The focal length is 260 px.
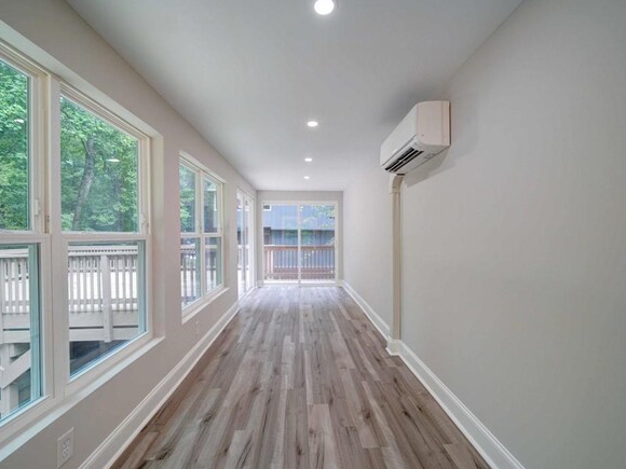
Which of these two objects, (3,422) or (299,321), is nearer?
(3,422)

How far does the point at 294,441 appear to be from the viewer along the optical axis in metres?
1.59

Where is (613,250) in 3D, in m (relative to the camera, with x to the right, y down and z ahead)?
(1.05, 0.06, 0.94)

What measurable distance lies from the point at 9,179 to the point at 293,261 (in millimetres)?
5717

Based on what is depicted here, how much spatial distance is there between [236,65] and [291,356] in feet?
8.64

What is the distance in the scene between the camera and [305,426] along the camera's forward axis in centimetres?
171

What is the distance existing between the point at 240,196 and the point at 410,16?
414 cm

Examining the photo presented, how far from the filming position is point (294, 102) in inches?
83.5

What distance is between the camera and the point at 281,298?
5.26m

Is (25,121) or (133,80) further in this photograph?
(133,80)

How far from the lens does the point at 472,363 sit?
1662 mm

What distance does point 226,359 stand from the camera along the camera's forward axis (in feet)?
8.60

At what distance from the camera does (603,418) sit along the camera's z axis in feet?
3.19

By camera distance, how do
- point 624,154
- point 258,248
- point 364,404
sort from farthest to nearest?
1. point 258,248
2. point 364,404
3. point 624,154

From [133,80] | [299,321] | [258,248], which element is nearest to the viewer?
[133,80]

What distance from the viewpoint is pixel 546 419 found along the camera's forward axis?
46.8 inches

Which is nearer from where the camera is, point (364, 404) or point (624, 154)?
point (624, 154)

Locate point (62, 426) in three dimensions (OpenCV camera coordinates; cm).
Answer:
(-117, 89, 113)

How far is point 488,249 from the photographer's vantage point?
5.05 ft

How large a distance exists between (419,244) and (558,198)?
1304 millimetres

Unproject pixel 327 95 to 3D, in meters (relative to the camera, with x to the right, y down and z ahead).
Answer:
(0.10, -1.09, 2.01)

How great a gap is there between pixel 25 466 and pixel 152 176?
174cm

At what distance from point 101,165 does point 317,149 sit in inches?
91.6
